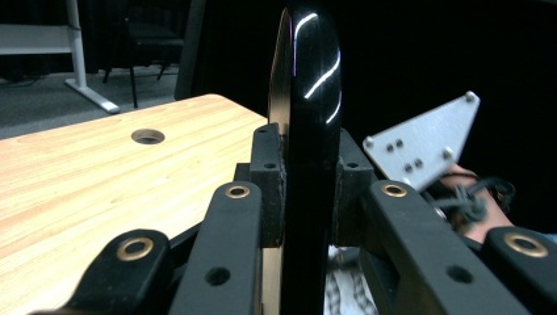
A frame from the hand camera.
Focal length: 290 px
(1) How far away does the tray seen at x=309, y=99 sit from the point where this was shot? Tell me briefly.
Solution: The tray seen at x=309, y=99 sits about 3.2 inches away.
(2) For my depth test, please say which of the point at x=50, y=148 and the point at x=338, y=208 is the farther object. Tell me briefly.
Solution: The point at x=50, y=148 is the more distant one.
(3) Which one is farther, camera-wise: the point at x=250, y=116 or the point at x=385, y=242? Tell me briefly.
Solution: It's the point at x=250, y=116.
(4) Kindly provide the distance between the point at x=160, y=201 and the tray seen at x=309, y=99. Tell me briefly.
Solution: I get 12.2 inches.
